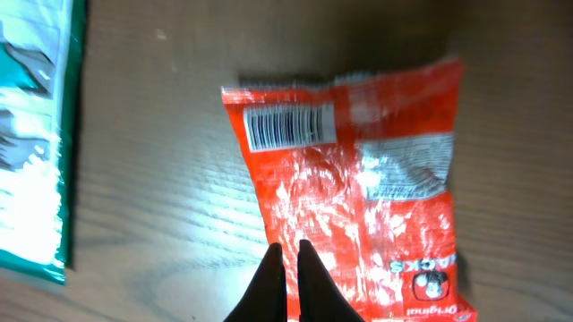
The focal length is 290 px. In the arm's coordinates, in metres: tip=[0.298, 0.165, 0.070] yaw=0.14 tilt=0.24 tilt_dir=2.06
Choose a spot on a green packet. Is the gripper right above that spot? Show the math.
Green packet: at (42, 23)
Where the gripper would land: (292, 209)
Offset right in the picture ≈ -0.133 m
Offset up in the picture ≈ 0.093 m
Picture right, in the arm's axes = (cos(yaw), sin(yaw)) = (cos(0.14), sin(0.14)) = (0.990, 0.140)
Picture up, in the arm's axes = (-sin(yaw), cos(yaw)) = (-0.140, 0.990)
Move = offset right · picture right + offset up · picture up = -0.133 · (0.990, 0.140) + 0.093 · (-0.140, 0.990) = (-0.145, 0.073) m
Target = tip + move = (0.298, 0.165) + (-0.145, 0.073) = (0.153, 0.238) m
Distance to move = √((-0.145)² + 0.073²) = 0.162 m
Lined up (within 0.02 m)? 0.162 ≥ 0.02, so no
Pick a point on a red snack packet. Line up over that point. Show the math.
Red snack packet: at (346, 142)
Where the gripper would land: (292, 209)
Offset right in the picture ≈ 0.024 m
Offset up in the picture ≈ 0.035 m
Picture right, in the arm's axes = (cos(yaw), sin(yaw)) = (cos(0.14), sin(0.14)) = (0.990, 0.140)
Picture up, in the arm's axes = (-sin(yaw), cos(yaw)) = (-0.140, 0.990)
Move = offset right · picture right + offset up · picture up = 0.024 · (0.990, 0.140) + 0.035 · (-0.140, 0.990) = (0.019, 0.038) m
Target = tip + move = (0.298, 0.165) + (0.019, 0.038) = (0.317, 0.203) m
Distance to move = √(0.019² + 0.038²) = 0.042 m
Already lined up (within 0.02 m)? 0.042 ≥ 0.02, so no
